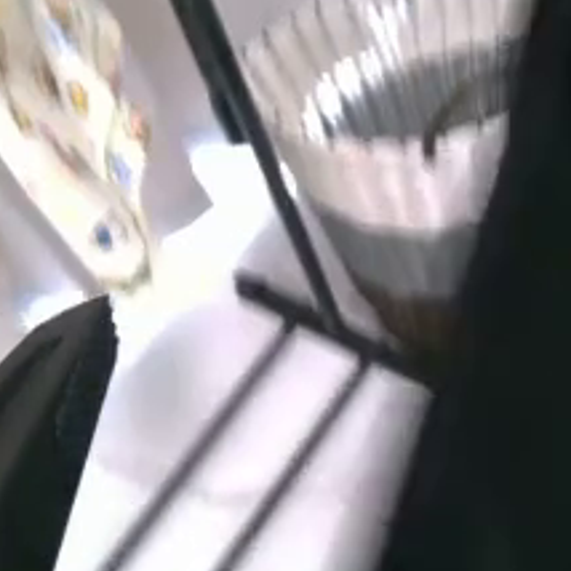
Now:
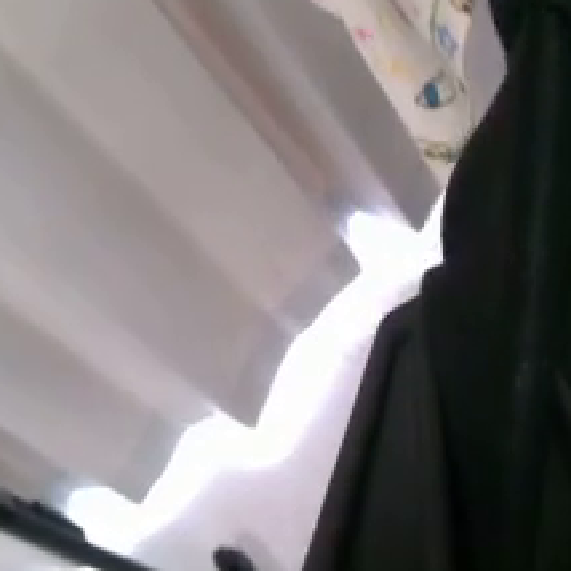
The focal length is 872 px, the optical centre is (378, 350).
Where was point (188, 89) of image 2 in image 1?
out of view
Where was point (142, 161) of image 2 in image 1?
out of view
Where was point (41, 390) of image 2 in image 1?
out of view
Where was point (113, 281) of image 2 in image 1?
out of view
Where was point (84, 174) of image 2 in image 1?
out of view
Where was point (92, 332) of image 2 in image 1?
out of view
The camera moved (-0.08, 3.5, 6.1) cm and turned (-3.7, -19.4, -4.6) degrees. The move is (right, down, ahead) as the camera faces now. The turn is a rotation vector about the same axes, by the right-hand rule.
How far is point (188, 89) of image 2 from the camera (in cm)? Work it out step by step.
In image 1: out of view, so can't triangulate
Estimated depth: about 107.0 cm
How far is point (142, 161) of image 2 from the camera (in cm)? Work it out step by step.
In image 1: out of view, so can't triangulate
Estimated depth: about 108.1 cm
